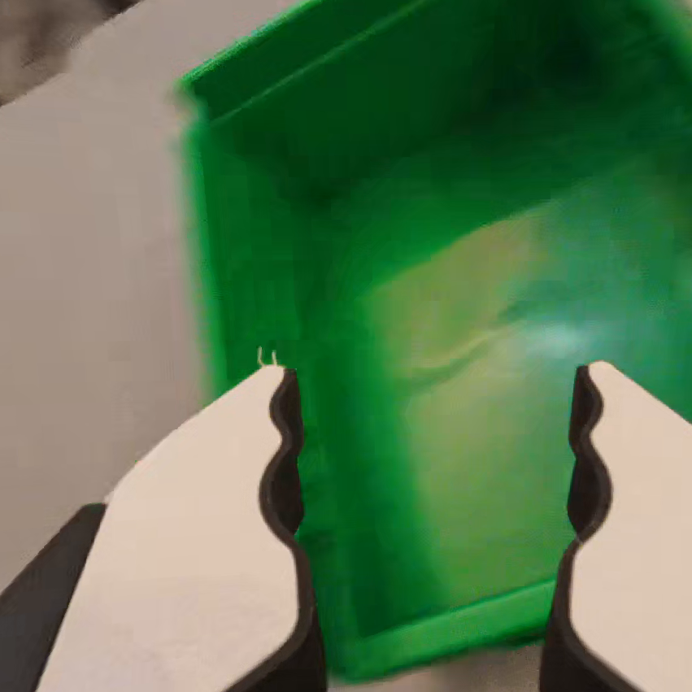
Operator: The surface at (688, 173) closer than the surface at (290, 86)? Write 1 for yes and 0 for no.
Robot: 1
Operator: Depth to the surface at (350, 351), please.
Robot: 36.4 cm
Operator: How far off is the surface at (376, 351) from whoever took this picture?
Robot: 35.5 cm
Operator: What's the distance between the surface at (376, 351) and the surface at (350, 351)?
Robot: 1.7 cm
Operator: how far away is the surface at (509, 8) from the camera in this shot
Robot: 34.0 cm
